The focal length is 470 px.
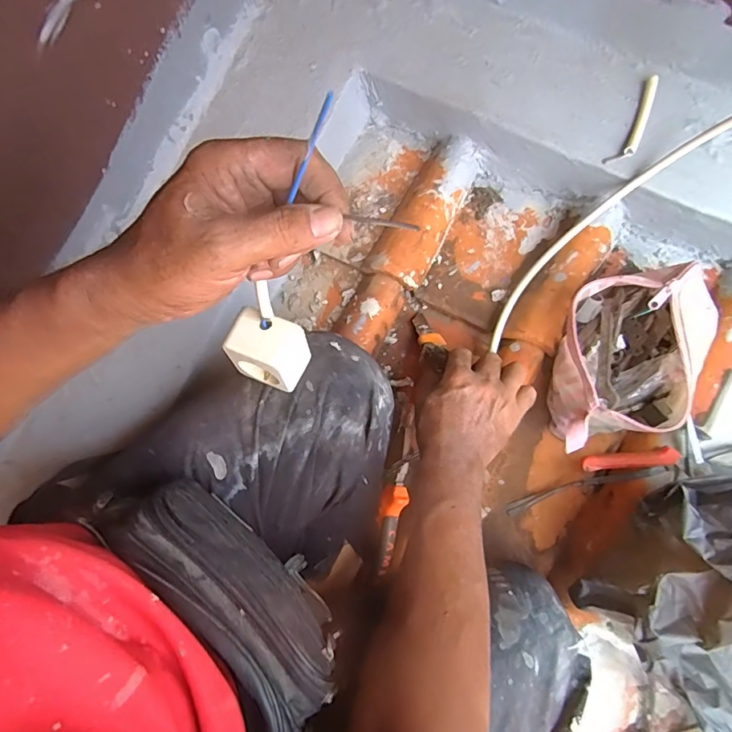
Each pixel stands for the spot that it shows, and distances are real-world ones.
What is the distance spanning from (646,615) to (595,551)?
10.9 centimetres

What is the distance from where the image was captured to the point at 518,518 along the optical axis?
1.808 feet

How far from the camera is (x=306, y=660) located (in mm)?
301

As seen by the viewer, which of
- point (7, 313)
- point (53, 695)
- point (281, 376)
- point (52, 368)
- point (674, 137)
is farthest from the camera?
point (674, 137)

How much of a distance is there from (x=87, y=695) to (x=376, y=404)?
28.9cm

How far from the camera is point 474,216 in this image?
594 millimetres

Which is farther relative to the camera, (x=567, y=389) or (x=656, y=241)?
(x=656, y=241)

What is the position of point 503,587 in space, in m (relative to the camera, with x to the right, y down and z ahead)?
(0.130, 0.210, 0.443)

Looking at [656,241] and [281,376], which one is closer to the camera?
[281,376]

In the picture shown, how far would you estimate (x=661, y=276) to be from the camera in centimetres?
48.6

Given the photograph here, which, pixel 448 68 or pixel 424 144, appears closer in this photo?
pixel 448 68

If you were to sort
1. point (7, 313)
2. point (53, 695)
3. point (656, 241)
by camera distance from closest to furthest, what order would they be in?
point (53, 695)
point (7, 313)
point (656, 241)

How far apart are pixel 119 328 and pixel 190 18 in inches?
14.97

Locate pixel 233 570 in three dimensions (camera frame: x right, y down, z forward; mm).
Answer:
(-88, 136, 313)

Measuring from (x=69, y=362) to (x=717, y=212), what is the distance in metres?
0.613

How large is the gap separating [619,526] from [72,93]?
0.665m

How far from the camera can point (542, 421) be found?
558 millimetres

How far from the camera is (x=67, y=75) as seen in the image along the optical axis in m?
0.390

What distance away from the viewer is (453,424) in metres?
0.450

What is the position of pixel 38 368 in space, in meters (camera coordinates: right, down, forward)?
(-0.200, 0.002, 0.286)

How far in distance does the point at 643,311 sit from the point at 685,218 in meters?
0.108

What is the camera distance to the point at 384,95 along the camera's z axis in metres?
0.579

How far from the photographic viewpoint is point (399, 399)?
0.572m
